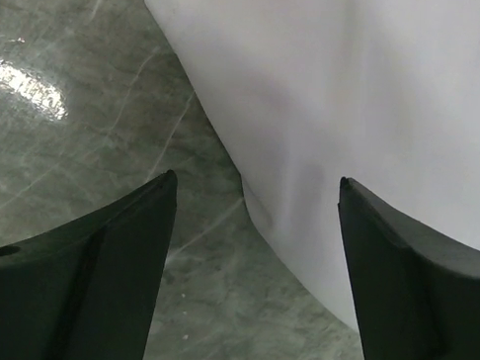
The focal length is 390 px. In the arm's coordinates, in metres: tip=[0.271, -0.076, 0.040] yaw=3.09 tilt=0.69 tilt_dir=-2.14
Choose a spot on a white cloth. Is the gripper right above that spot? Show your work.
White cloth: pixel (395, 44)
Spot straight below the gripper: (234, 158)
Gap right in the picture ~ 0.081 m
Gap up in the picture ~ 0.050 m
Picture right, in the arm's axes = (cos(yaw), sin(yaw)) = (cos(3.09), sin(3.09)) = (-0.999, 0.052)
Picture up, in the arm's axes = (-sin(yaw), cos(yaw)) = (-0.052, -0.999)
Move = gap right * picture right + gap up * picture up = 0.081 * (-0.999, 0.052) + 0.050 * (-0.052, -0.999) = (-0.084, -0.046) m
Goal = tip + move = (0.271, -0.076) + (-0.084, -0.046) = (0.187, -0.122) m
Length of the move = sqrt((-0.084)**2 + (-0.046)**2) = 0.096 m
Lined up (within 0.02 m)? 0.096 >= 0.02, so no
